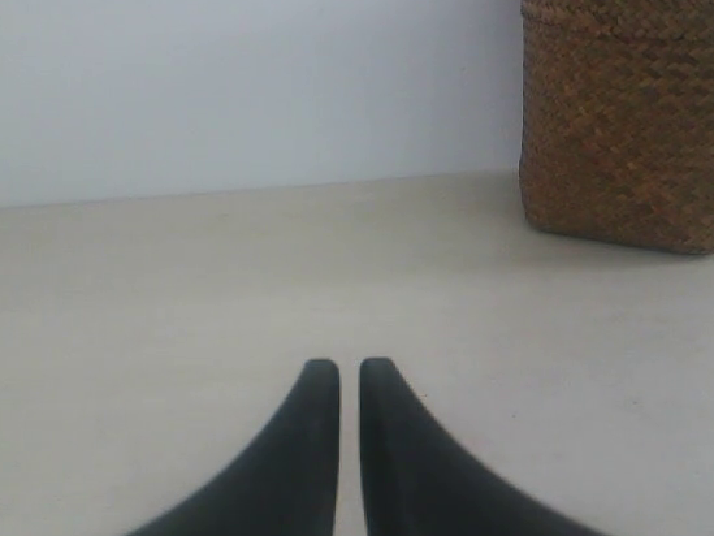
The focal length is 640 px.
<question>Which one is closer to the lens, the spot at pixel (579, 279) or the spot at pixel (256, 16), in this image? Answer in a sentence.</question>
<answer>Of the spot at pixel (579, 279) and the spot at pixel (256, 16), the lower depth value goes to the spot at pixel (579, 279).</answer>
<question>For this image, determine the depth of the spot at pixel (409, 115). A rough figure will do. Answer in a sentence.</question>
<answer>The spot at pixel (409, 115) appears at a camera distance of 63 centimeters.</answer>
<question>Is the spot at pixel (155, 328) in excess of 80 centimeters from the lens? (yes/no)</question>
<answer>No.</answer>
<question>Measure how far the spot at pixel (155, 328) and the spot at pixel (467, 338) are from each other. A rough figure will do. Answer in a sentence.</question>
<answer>The segment joining the spot at pixel (155, 328) and the spot at pixel (467, 338) has a length of 23 centimeters.</answer>
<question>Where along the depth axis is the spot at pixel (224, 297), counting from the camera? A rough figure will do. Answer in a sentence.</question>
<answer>The scene depth at the spot at pixel (224, 297) is 50 centimeters.</answer>
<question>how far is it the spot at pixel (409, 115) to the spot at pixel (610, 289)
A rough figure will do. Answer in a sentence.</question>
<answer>The distance of the spot at pixel (409, 115) from the spot at pixel (610, 289) is about 27 centimeters.</answer>
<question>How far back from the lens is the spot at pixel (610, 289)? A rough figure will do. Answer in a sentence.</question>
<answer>Along the camera's viewing axis, the spot at pixel (610, 289) is 48 centimeters out.</answer>
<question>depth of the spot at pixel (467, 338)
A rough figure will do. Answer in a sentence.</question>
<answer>In this image, the depth of the spot at pixel (467, 338) is roughly 44 centimeters.</answer>
